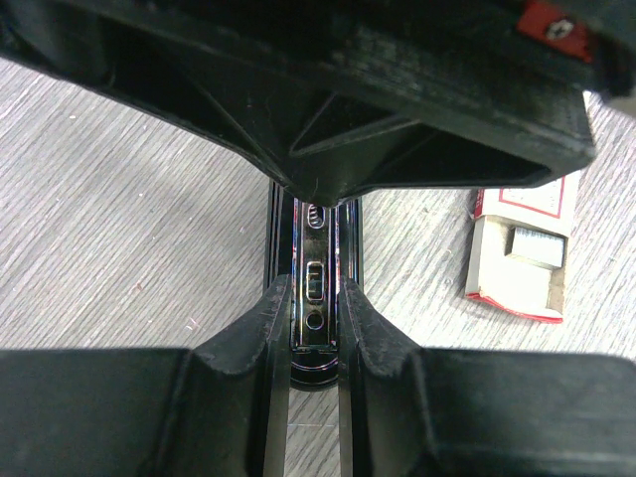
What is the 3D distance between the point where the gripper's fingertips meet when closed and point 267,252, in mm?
24

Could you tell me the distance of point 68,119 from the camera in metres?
0.18

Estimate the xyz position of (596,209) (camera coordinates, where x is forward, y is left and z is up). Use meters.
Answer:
(0.169, -0.122, 0.014)

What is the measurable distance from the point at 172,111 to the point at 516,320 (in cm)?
15.4

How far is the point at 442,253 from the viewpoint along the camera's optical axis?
166 mm

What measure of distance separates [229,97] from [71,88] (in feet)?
0.54

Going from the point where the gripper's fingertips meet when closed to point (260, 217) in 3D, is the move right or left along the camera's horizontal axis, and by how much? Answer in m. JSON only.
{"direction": "left", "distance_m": 0.023}

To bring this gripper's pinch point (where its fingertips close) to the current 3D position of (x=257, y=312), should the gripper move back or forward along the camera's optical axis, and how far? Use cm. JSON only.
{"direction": "back", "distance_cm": 4.6}

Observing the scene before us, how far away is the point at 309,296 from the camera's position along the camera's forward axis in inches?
5.23

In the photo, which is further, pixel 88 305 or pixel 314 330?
pixel 88 305

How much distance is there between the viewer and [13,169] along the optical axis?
0.18 m

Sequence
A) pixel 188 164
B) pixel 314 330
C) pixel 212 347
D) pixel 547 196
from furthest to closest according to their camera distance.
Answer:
1. pixel 188 164
2. pixel 547 196
3. pixel 314 330
4. pixel 212 347

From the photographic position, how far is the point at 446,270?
164mm

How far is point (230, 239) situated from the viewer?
0.17 metres

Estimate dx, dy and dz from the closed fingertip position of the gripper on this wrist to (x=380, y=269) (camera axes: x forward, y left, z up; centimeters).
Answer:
(1.6, -2.8, 0.4)

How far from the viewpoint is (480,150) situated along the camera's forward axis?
6.2cm

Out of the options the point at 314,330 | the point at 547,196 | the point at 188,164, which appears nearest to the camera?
the point at 314,330

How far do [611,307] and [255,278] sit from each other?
14.9 centimetres

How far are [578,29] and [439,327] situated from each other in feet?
0.45

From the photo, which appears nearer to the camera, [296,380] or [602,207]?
[296,380]

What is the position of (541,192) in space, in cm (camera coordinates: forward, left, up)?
(15.6, -9.0, 1.9)

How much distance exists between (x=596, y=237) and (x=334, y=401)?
13.2 cm

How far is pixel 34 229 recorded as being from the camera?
171mm

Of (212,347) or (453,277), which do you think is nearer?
(212,347)

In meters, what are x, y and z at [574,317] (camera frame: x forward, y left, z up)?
(0.159, -0.106, -0.032)

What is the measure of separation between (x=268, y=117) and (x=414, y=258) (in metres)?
0.11

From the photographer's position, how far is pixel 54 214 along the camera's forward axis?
173 millimetres
